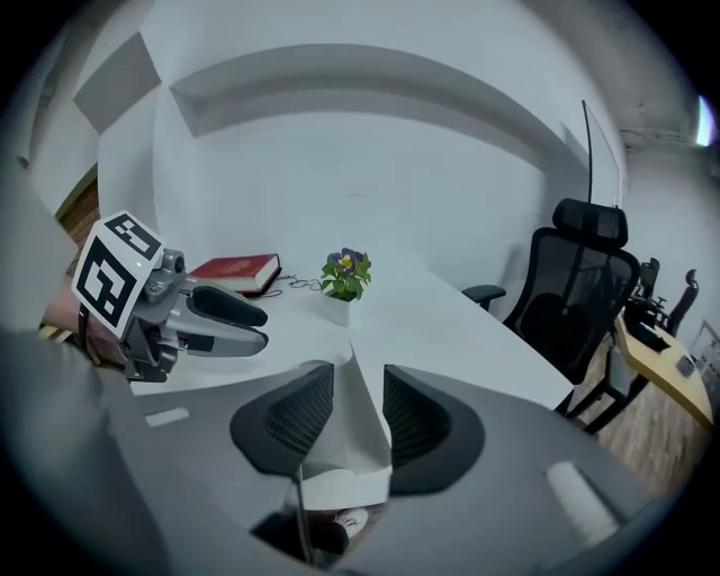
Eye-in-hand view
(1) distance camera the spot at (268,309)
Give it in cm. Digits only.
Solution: 41.8
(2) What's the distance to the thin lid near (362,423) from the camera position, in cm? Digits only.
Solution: 17.5
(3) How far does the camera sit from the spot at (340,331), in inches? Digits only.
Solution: 13.5
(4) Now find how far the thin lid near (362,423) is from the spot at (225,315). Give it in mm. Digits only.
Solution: 219
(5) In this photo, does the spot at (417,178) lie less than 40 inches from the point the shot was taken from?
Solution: Yes.
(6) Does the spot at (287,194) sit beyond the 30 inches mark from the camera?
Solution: No.
